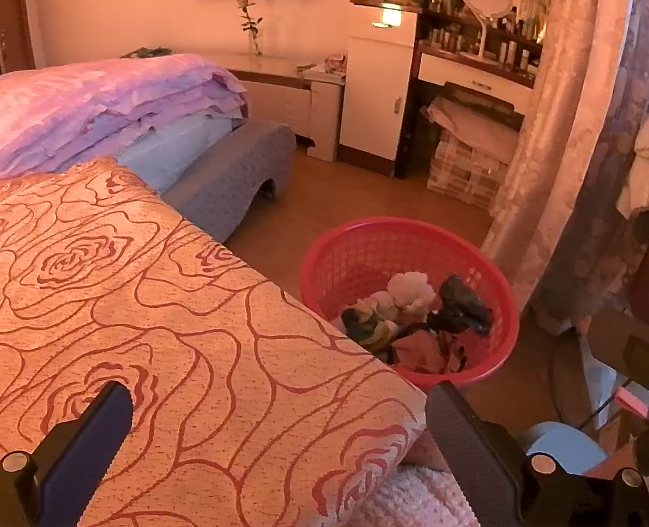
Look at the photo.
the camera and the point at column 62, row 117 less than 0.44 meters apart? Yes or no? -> no
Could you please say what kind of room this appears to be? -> A bedroom
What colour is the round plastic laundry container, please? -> Pinkish red
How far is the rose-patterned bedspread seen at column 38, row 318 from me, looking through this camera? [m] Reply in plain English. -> The depth is 0.19 meters.
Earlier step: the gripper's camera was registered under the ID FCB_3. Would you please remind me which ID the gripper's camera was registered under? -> The gripper's camera was registered under the ID FCB_3.
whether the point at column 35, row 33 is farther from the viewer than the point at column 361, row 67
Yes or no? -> yes
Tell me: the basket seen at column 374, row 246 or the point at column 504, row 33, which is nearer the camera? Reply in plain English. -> Pretty sure it's the basket seen at column 374, row 246.
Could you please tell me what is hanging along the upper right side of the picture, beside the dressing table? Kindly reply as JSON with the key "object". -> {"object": "curtain"}
